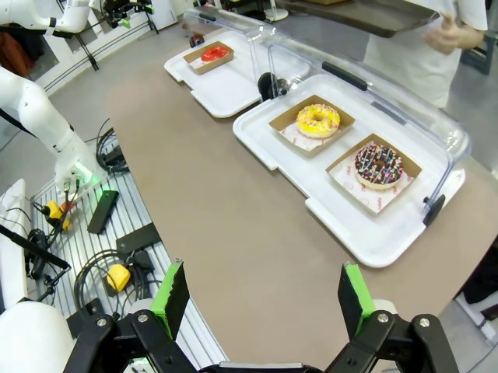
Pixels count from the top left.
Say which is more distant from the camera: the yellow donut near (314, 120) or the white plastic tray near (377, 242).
the yellow donut
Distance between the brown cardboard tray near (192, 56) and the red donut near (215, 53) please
roughly 100 millimetres
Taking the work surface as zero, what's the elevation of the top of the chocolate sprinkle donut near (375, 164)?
roughly 45 millimetres
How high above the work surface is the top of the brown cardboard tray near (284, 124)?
roughly 28 millimetres
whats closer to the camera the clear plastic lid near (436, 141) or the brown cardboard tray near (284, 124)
the clear plastic lid
